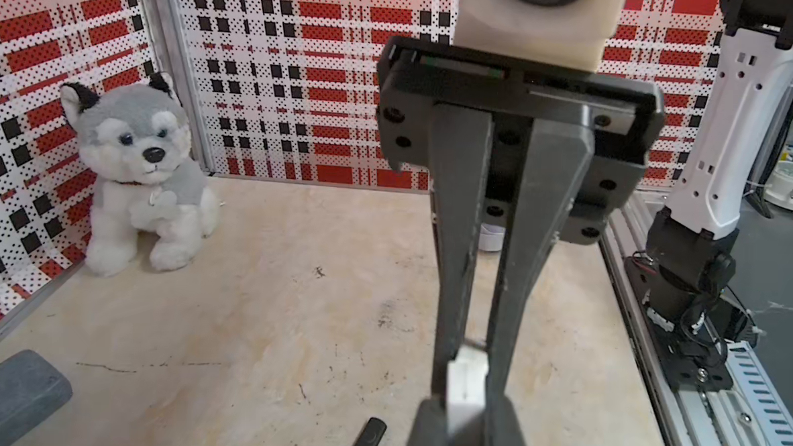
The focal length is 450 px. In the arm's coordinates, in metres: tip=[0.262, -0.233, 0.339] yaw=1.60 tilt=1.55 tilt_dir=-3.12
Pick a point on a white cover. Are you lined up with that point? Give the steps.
White cover: at (466, 389)
Spot straight below the gripper: (462, 421)
Error right in the picture: about 0.001 m
Error up in the picture: about 0.002 m
Picture right, in the arm's axes = (cos(yaw), sin(yaw)) = (cos(1.60), sin(1.60)) = (-0.029, 1.000)
Picture up, in the arm's axes = (-sin(yaw), cos(yaw)) = (-1.000, -0.029)
Move = error right * picture right + error up * picture up = 0.001 * (-0.029, 1.000) + 0.002 * (-1.000, -0.029) = (-0.002, 0.001) m
Goal = tip + move = (0.262, -0.233) + (-0.002, 0.001) = (0.260, -0.232) m
Length of the move = sqrt((-0.002)^2 + 0.001^2) = 0.002 m
Lined up (within 0.02 m)? 0.002 < 0.02, so yes
